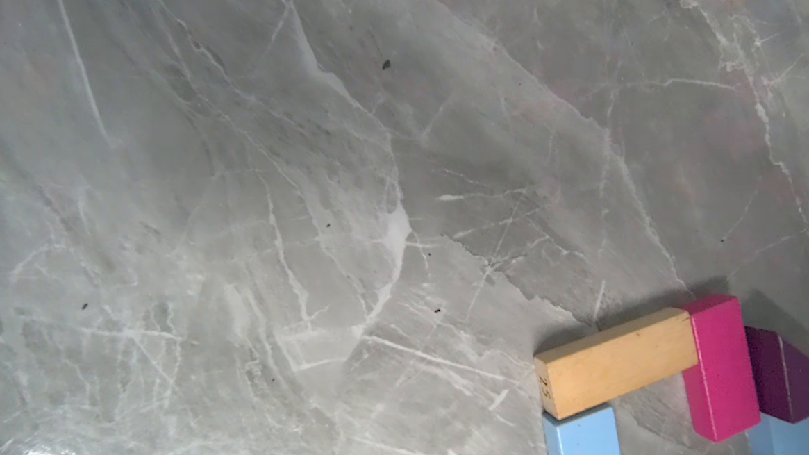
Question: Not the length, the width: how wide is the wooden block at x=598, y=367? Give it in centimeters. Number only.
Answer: 2.8

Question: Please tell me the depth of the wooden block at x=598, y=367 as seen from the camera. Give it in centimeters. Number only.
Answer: 20.6

